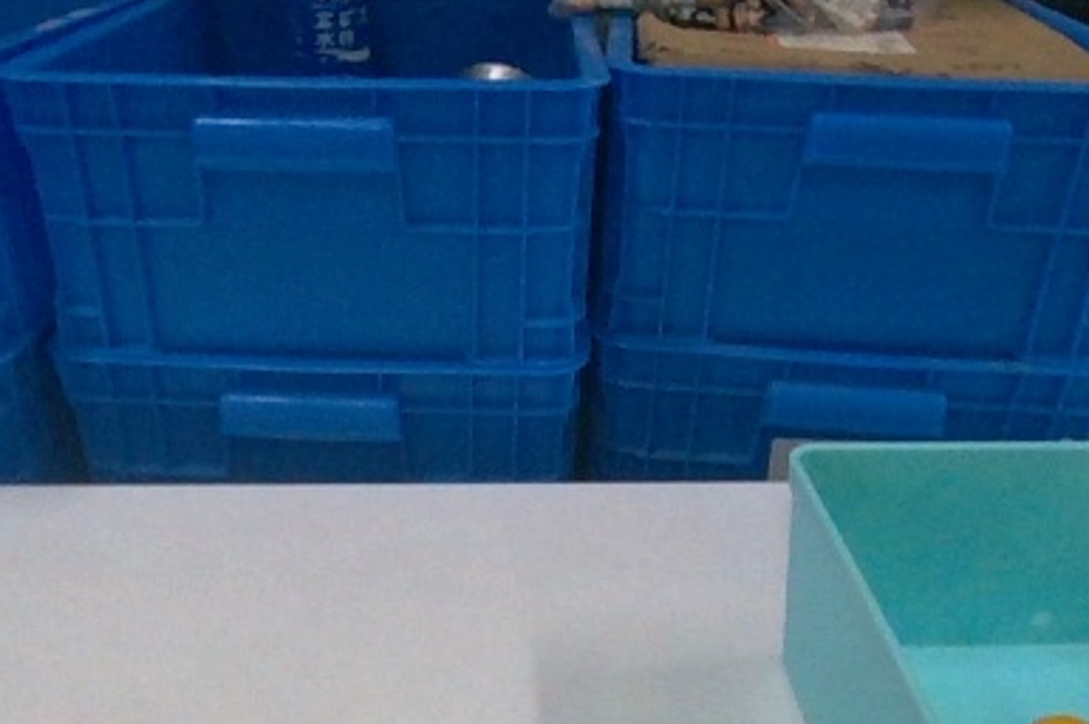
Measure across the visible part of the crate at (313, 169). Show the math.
Physical size ≈ 29.4 cm
Edges: (35, 169), (592, 169)
Apparent size = 592 - 35 = 557 px
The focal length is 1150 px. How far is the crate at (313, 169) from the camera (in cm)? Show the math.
Depth = focal length · physical size / apparent size = 1150 · 29.4 / 557 = 60.7 cm
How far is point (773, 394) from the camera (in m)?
0.681
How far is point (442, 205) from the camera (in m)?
0.608
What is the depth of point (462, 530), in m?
0.595
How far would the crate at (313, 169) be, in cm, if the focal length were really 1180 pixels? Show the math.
Depth = focal length · physical size / apparent size = 1180 · 29.4 / 557 = 62.3 cm
